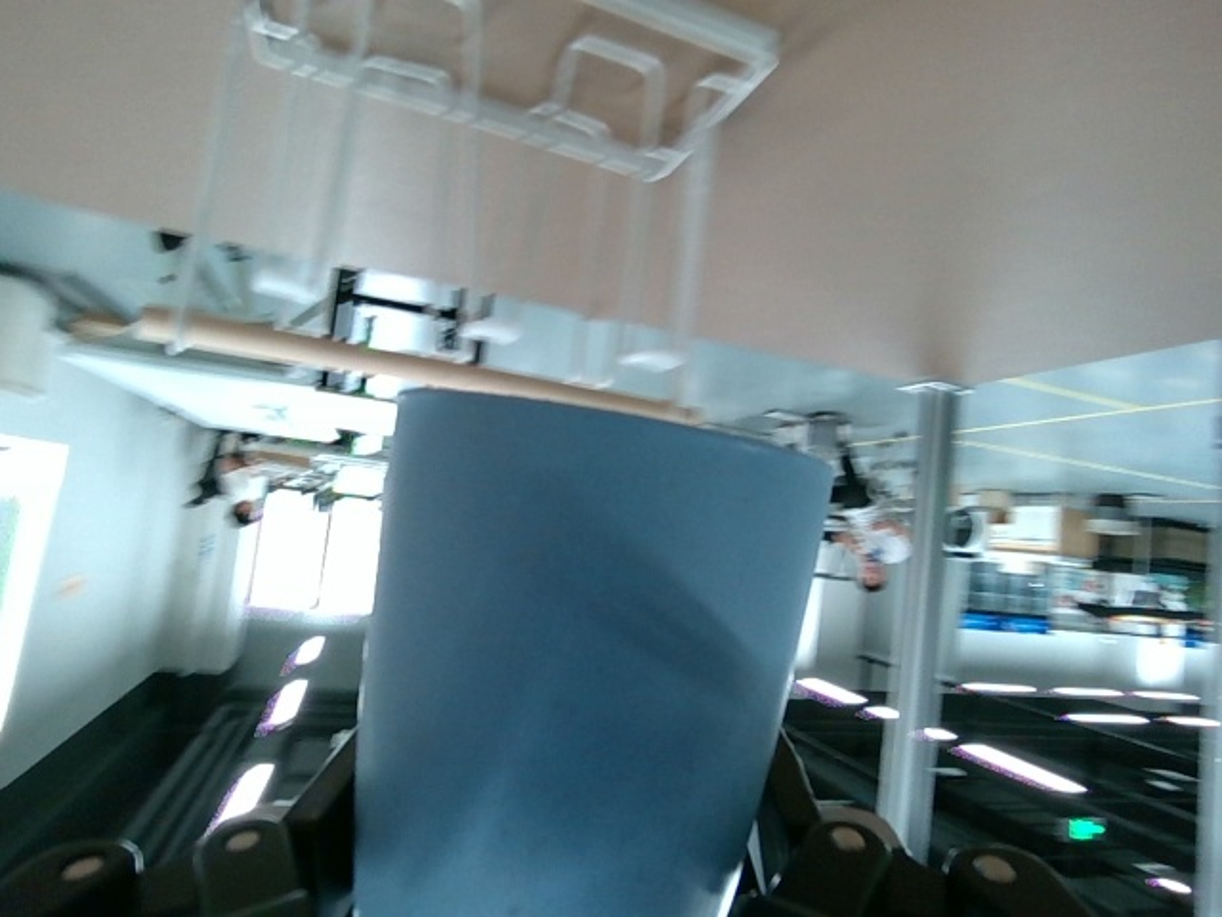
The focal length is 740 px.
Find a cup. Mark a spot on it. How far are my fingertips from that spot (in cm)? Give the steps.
Where the fingertips would meet: pixel (570, 746), depth ≈ 16.4 cm
Cup: pixel (583, 652), depth ≈ 11.1 cm
Ahead = object depth - fingertip depth = 11.1 - 16.4 = -5.3 cm
Right of the fingertips ≈ 0.5 cm
Down from the fingertips ≈ -3.4 cm
Distance = sqrt(ahead^2 + right^2 + down^2) = sqrt((-5.3)^2 + 0.5^2 + (-3.4)^2) = 6.3 cm
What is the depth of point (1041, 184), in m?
0.43
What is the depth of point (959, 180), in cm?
43.8
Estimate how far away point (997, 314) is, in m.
0.66
